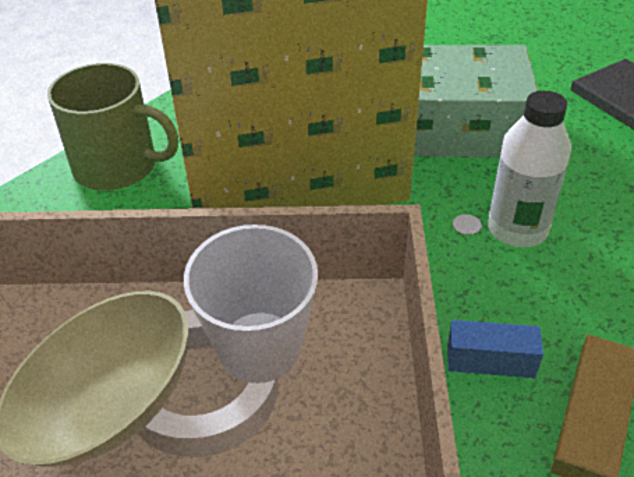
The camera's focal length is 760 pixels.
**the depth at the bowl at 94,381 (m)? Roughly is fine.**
0.52 m

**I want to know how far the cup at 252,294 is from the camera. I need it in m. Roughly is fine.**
0.54 m

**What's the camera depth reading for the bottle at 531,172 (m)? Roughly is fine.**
0.59 m

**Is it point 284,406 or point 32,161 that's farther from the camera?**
point 32,161

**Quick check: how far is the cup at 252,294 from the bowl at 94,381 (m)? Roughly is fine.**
0.12 m

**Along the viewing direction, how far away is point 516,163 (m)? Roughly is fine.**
0.59 m

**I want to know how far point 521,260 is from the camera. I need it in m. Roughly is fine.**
0.63 m

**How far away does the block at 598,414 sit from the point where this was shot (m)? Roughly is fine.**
0.50 m

